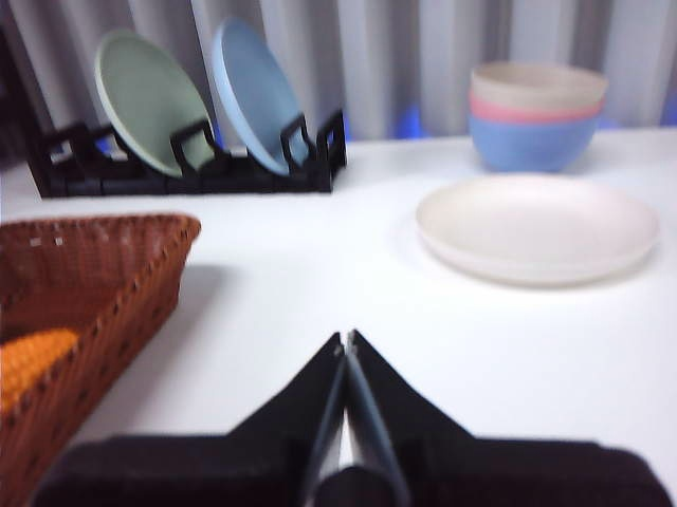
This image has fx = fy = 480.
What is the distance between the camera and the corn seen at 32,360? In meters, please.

I'd estimate 0.254 m.

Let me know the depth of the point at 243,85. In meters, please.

About 0.592 m.

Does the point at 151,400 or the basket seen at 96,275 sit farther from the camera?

The basket seen at 96,275 is deeper.

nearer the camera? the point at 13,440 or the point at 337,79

It's the point at 13,440.

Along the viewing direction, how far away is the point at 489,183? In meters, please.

I'd say 0.504 m.

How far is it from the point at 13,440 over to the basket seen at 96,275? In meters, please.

roughly 0.227 m

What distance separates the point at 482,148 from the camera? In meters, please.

Its depth is about 0.570 m.

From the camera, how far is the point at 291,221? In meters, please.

0.529 m or so.

